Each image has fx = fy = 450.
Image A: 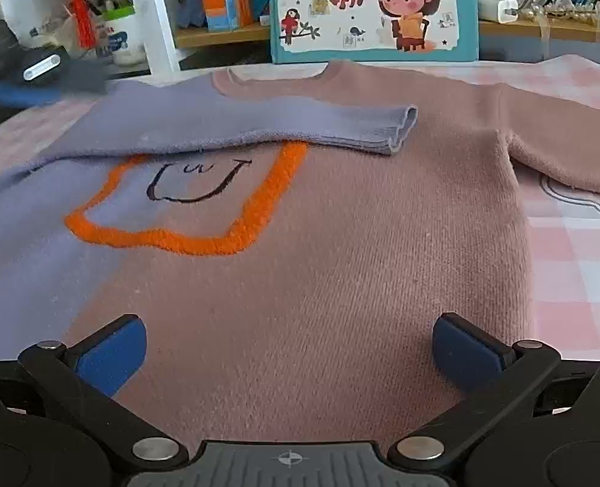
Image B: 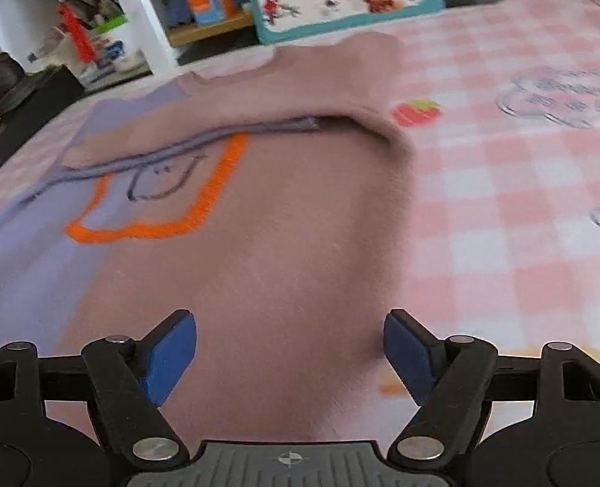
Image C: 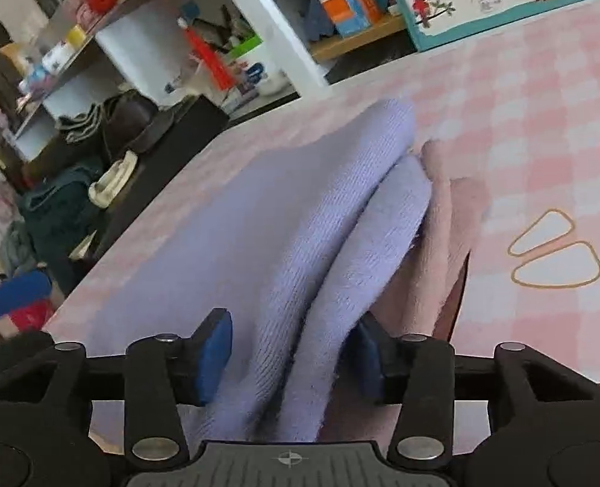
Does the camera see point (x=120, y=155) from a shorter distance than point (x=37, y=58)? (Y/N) Y.
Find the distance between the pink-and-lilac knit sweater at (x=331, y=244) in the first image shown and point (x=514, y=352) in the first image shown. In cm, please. 11.8 cm.
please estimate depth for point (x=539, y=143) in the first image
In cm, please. 25.6 cm.
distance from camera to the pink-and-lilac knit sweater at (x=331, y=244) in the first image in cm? 20.1 cm.
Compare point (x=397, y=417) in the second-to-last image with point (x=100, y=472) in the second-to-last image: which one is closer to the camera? Point (x=100, y=472) in the second-to-last image.
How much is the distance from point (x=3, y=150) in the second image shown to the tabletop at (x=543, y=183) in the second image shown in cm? 69.0 cm.
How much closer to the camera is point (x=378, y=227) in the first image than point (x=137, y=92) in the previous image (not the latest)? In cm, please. 38.4 cm.
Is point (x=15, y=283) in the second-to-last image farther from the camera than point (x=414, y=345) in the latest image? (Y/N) Y.
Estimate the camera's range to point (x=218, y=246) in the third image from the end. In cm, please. 21.4 cm.
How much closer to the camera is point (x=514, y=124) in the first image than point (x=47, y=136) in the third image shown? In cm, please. 98.0 cm.
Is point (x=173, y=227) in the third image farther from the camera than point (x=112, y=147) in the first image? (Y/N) Y.
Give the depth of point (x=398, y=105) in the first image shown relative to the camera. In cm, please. 30.1 cm.
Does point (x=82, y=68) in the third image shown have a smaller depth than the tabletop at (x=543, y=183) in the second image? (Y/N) N.
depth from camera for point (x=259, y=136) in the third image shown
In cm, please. 56.2 cm.
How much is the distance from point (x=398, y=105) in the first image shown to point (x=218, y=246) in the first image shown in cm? 17.0 cm.
